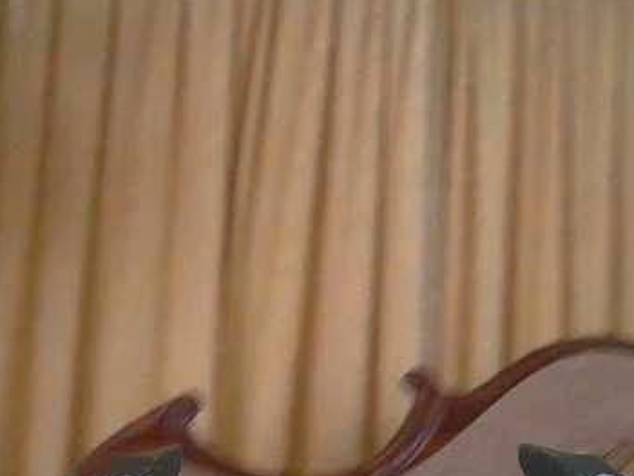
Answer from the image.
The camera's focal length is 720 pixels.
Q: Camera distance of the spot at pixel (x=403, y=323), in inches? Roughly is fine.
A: 88 in
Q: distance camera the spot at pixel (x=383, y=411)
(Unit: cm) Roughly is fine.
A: 218 cm
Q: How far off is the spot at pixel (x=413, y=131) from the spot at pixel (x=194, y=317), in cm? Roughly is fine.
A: 91 cm
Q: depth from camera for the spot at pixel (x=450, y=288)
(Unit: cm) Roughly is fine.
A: 234 cm
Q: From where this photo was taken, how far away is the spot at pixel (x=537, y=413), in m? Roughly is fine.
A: 1.72 m
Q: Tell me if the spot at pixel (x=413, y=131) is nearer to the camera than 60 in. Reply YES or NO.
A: NO
